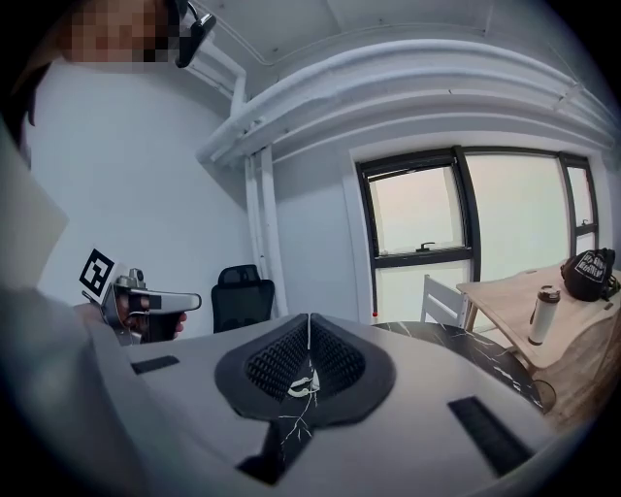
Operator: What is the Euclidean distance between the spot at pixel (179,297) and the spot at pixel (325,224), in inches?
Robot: 40.0 inches
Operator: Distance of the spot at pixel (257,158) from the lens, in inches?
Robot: 43.4 inches
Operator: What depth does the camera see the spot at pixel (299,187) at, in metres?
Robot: 1.167 metres
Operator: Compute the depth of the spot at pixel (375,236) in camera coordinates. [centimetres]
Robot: 122.3 centimetres
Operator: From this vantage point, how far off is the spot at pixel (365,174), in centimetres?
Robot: 118.7 centimetres
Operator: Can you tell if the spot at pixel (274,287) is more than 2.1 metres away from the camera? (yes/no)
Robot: No
